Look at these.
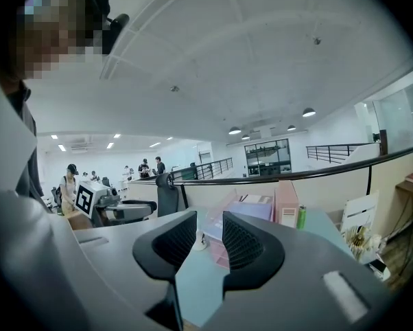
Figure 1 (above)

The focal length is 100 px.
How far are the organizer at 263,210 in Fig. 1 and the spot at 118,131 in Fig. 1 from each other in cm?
It's about 302 cm.

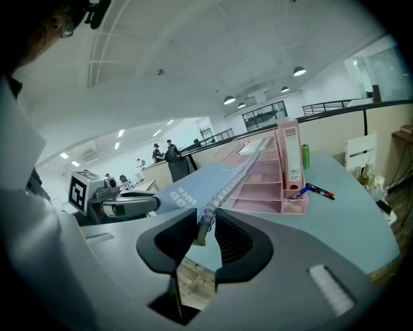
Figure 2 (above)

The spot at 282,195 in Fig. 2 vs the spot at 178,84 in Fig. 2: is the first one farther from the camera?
nope

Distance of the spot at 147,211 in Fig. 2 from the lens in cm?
Estimated at 14 cm.

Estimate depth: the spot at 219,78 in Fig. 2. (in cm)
The spot at 219,78 in Fig. 2 sits about 324 cm away.

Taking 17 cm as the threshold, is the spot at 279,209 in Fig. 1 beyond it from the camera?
yep

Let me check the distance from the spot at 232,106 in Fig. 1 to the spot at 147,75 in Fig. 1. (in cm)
I get 329 cm.

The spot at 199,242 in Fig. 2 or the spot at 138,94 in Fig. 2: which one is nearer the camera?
It looks like the spot at 199,242 in Fig. 2 is nearer.

